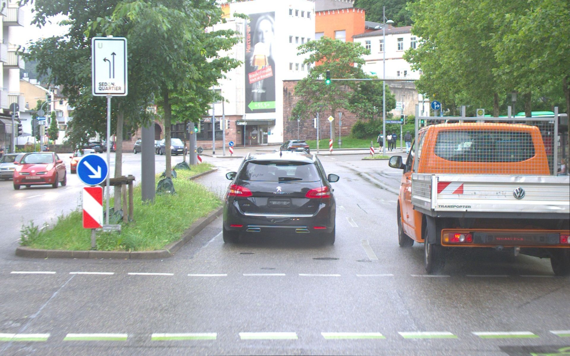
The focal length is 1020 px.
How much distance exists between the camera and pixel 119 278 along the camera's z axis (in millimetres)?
11790

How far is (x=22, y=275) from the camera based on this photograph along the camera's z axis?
1192 centimetres

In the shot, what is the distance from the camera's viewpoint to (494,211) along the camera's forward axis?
36.4 feet

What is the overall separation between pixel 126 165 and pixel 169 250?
8.73 ft

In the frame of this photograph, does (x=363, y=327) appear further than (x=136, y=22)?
No

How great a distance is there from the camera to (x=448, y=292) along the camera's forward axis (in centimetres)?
1124

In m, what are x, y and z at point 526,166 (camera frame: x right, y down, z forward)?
(3.19, -0.11, 13.30)

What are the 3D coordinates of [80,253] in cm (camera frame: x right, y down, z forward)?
(-270, 105, 1356)

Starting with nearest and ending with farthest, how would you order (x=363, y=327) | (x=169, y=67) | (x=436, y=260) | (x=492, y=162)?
(x=363, y=327) → (x=436, y=260) → (x=492, y=162) → (x=169, y=67)

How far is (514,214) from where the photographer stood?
11.1 metres

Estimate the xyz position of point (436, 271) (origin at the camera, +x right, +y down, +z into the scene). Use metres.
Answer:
(1.89, 1.19, 12.56)

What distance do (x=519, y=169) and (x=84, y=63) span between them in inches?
287

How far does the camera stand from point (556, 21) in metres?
25.3

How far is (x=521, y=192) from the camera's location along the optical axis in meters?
11.2

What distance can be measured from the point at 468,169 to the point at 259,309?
15.1 ft

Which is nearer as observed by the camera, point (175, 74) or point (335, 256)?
point (335, 256)

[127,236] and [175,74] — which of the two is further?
[175,74]

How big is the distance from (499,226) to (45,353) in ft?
24.0

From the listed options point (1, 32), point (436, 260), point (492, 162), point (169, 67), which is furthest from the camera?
point (1, 32)

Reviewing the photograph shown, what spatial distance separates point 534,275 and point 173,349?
532 cm

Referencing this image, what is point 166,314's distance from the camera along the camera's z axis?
9560 mm

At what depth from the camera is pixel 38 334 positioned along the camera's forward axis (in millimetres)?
8477

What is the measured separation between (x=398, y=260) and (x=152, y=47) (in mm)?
4929
